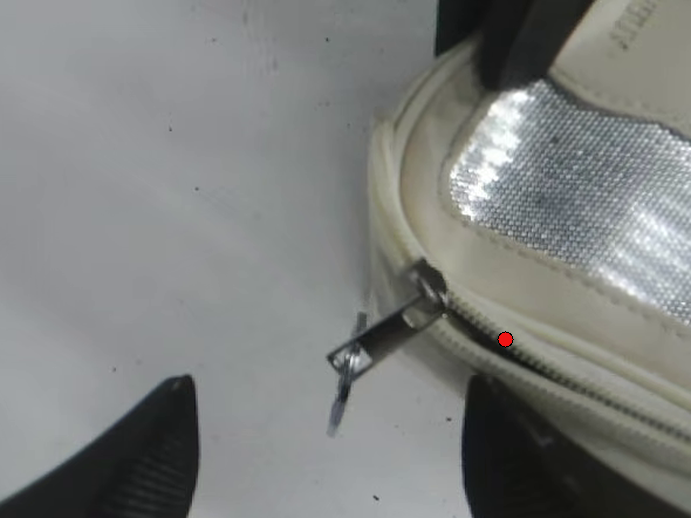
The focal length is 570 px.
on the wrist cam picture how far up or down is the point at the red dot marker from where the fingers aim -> Looks like 1.6cm up.
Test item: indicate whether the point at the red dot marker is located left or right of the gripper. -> Right, I think.
